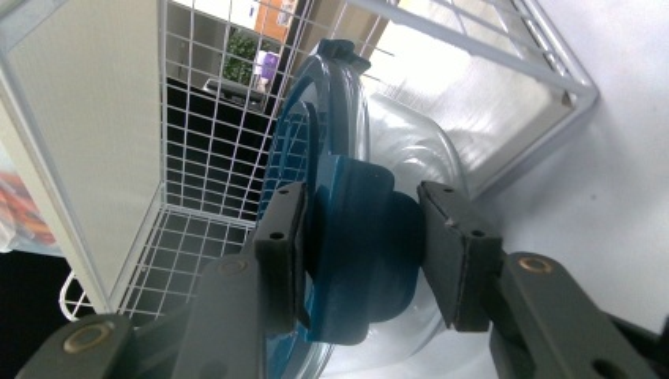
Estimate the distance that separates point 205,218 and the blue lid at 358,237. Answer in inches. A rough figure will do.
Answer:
about 17in
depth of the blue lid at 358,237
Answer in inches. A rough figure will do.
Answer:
about 3in
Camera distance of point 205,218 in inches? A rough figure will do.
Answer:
about 19in
